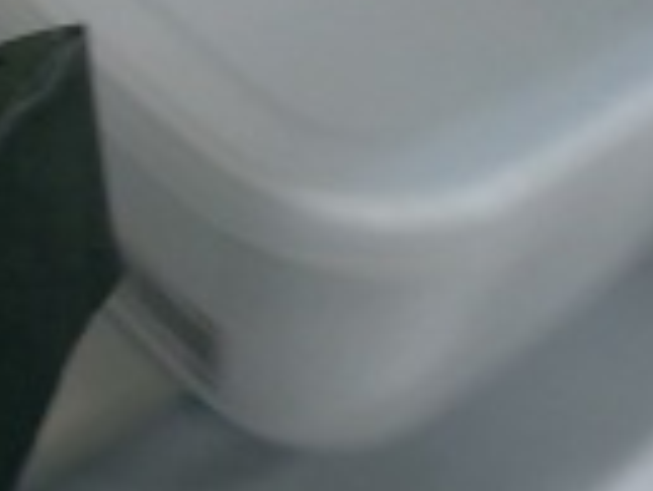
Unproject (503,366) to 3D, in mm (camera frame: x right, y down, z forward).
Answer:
(34, 23, 210)

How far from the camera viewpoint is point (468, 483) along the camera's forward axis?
7.69 inches

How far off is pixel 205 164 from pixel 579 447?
0.317ft

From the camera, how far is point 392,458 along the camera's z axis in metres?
0.20

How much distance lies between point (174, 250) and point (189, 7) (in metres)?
0.04

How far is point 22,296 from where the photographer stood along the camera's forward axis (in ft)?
0.29

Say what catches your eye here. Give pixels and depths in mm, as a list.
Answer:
- container (387, 2): 167 mm

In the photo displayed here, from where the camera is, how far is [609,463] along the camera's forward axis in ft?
0.66

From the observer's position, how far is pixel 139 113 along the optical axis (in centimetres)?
15.1

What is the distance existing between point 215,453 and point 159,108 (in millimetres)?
70

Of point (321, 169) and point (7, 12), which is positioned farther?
point (7, 12)

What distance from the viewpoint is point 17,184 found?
0.09 meters

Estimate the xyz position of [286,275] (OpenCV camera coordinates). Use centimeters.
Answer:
(-0.5, 0.4, 15.0)

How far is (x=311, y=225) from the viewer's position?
14.2cm

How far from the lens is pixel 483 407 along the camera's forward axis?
0.20m
